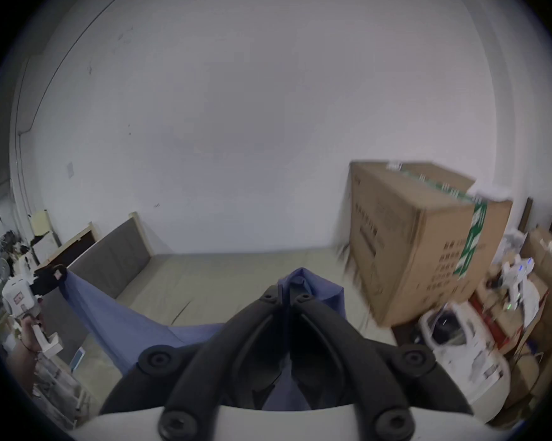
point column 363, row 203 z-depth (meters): 0.770
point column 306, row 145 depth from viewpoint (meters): 0.856
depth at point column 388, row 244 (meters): 0.529
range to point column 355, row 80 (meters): 0.664
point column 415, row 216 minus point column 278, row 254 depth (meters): -0.737
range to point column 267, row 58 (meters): 0.659
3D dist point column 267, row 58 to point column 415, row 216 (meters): 0.954
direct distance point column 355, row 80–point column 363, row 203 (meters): 0.640
